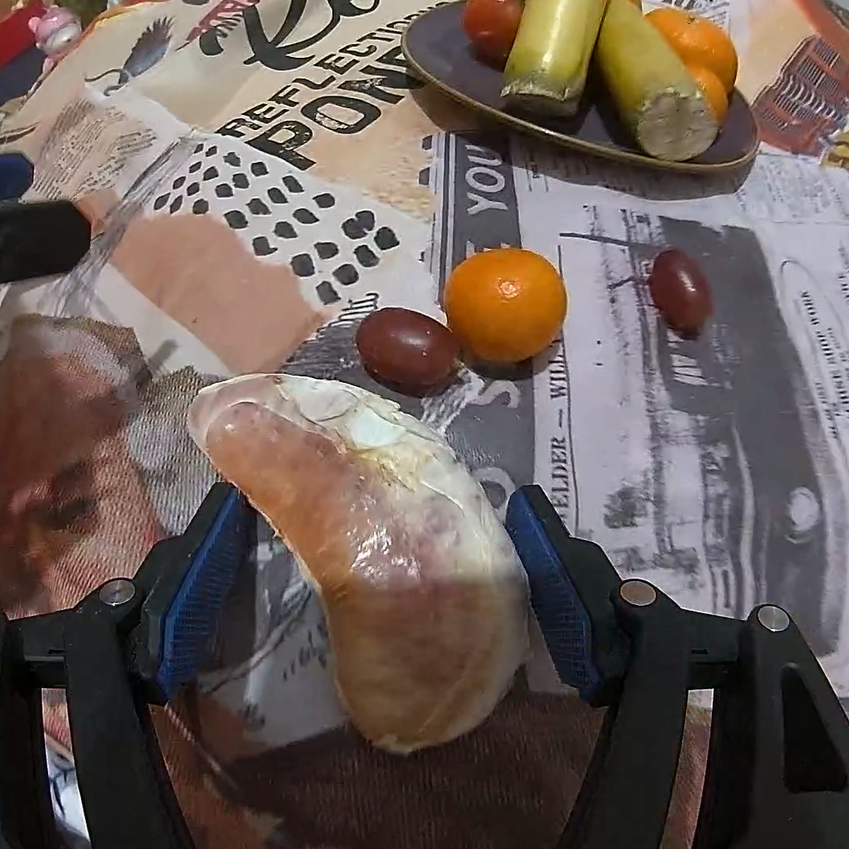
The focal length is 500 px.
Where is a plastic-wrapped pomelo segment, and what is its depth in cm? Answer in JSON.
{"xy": [404, 550], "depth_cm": 9.7}
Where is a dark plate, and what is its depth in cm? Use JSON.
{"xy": [435, 42], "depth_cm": 22.1}
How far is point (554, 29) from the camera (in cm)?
16.3
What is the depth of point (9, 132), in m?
0.308
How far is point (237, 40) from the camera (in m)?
0.263
